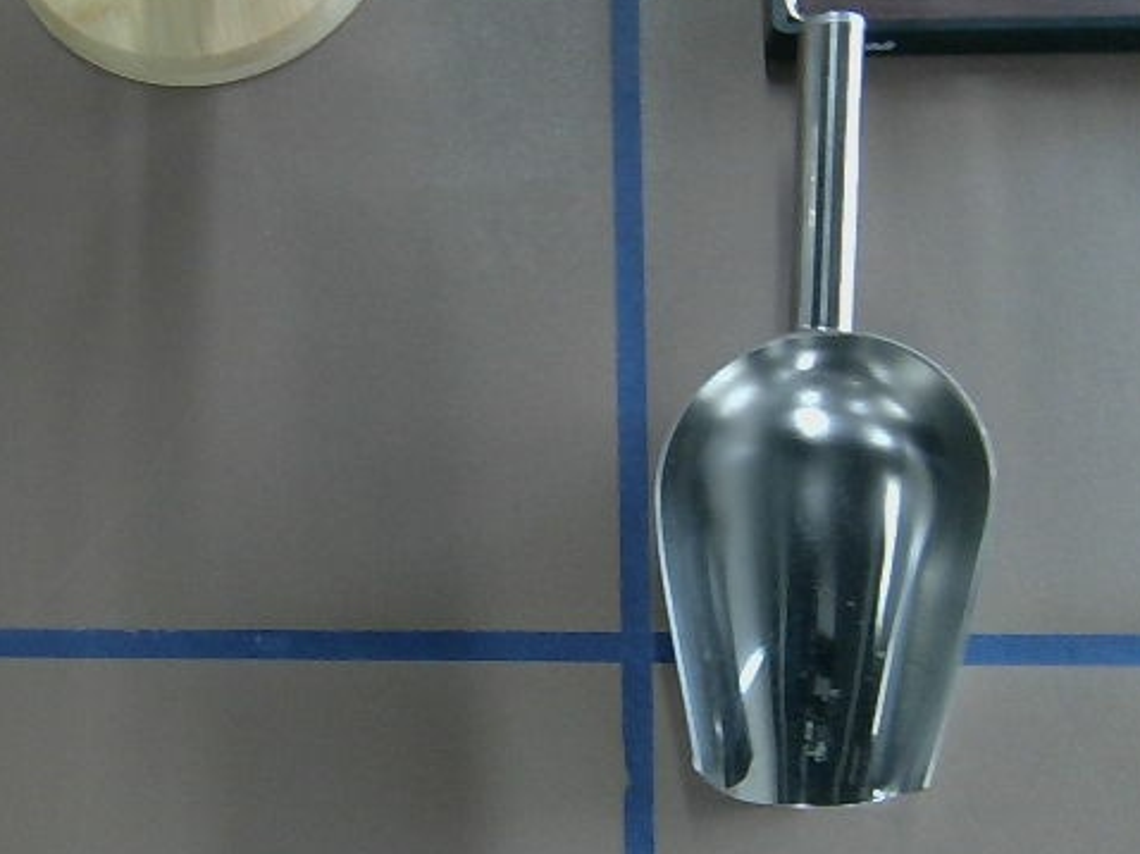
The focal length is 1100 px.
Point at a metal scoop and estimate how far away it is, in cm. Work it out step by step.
Position in the image: (826, 473)
Edges: (701, 391), (985, 440)
Size in the image = sqrt((985 - 701)^2 + (440 - 391)^2) = 288 px
True size: about 8.2 cm
Depth = focal length * true size / size in the image = 1100 * 8.2 / 288 = 31.3 cm
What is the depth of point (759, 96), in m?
0.384
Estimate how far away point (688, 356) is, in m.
0.374
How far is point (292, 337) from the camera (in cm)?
38.7
